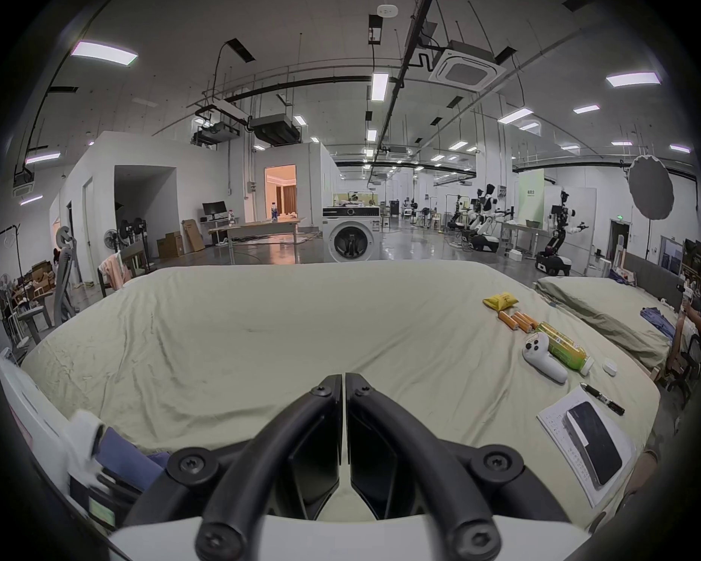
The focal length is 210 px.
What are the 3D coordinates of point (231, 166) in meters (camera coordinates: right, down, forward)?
(-3.802, -3.701, 5.586)

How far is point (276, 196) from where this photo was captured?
701.7 centimetres

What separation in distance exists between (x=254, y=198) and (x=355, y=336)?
7544 mm

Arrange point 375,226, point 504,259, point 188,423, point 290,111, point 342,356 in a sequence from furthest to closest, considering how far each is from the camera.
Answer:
point 290,111
point 504,259
point 375,226
point 342,356
point 188,423

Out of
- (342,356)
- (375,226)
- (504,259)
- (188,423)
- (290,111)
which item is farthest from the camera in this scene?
(290,111)

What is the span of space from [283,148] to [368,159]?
3.290m

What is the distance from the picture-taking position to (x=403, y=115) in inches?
272.62

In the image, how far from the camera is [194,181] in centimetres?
454.2

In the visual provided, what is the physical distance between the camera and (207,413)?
0.246 metres

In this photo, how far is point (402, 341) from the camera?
0.443 metres

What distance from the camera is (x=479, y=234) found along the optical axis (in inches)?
166.74

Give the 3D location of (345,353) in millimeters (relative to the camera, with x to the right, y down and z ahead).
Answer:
(-10, 145, 408)

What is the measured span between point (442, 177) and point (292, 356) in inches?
341.61

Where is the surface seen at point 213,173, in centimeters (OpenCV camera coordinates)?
(-425.4, -334.1, 523.4)

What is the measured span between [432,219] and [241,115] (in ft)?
22.631

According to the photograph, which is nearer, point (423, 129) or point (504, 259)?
point (504, 259)

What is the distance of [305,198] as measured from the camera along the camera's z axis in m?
6.669

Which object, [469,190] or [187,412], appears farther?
[469,190]

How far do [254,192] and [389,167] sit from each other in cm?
492.2

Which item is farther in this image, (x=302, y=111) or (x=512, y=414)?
(x=302, y=111)

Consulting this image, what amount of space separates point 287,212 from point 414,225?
181.01 inches

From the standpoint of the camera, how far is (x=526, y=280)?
249.0 centimetres

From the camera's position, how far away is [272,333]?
470 mm
